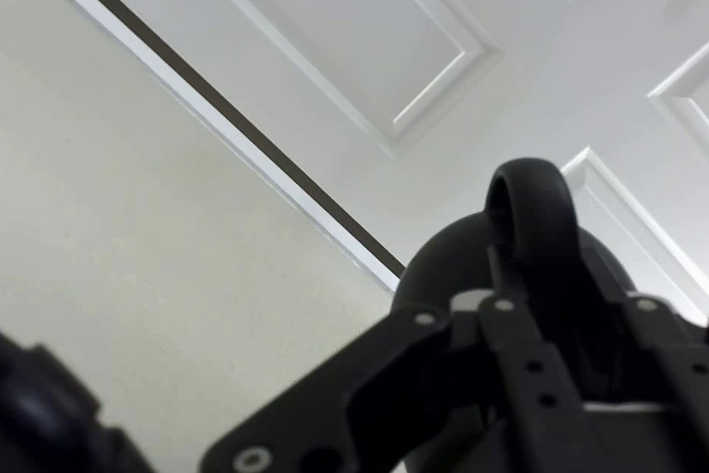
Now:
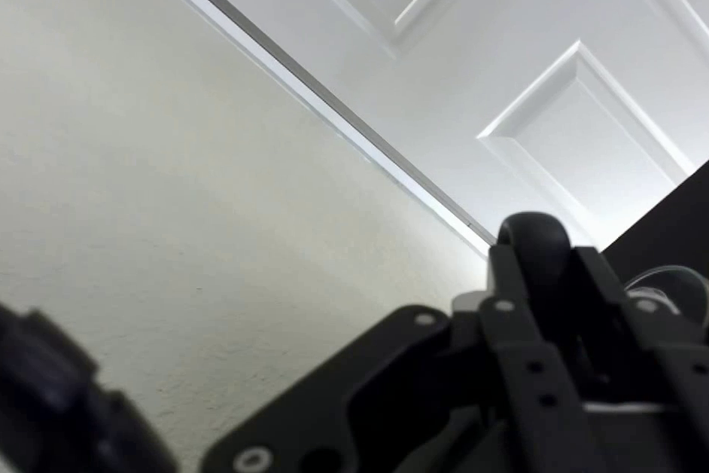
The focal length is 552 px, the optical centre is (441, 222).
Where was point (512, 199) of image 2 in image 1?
hidden
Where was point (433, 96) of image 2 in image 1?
[431, 198]
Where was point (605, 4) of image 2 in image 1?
[617, 113]
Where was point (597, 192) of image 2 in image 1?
hidden
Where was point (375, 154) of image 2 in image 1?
[366, 258]
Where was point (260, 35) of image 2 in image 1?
[250, 128]
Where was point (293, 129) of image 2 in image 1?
[272, 236]
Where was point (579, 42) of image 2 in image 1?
[588, 149]
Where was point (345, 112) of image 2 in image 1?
[336, 211]
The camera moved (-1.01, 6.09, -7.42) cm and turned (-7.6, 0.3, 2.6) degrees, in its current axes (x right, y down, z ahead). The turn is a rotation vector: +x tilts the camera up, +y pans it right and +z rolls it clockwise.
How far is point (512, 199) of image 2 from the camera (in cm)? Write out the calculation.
Same point in image 1: hidden, so can't triangulate
Depth ≈ 100.6 cm
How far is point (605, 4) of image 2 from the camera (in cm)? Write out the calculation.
Same point in image 1: (617, 113)
Lens distortion: small
Without the rotation = (617, 113) rotated by (7.6, -0.3, -2.6) degrees = (613, 26)
Parallax in y = 26 − 4 = 22 px
Pixels from centre = 26 − 222 = -196 px
Depth = (focal length × move down − pixels from centre × move ahead) / parallax = (552 × 6.09 − (-196) × (-7.42)) / 22 = (3361.68 − 1454.32) / 22 = 1907.36 / 22 = 86.7 cm
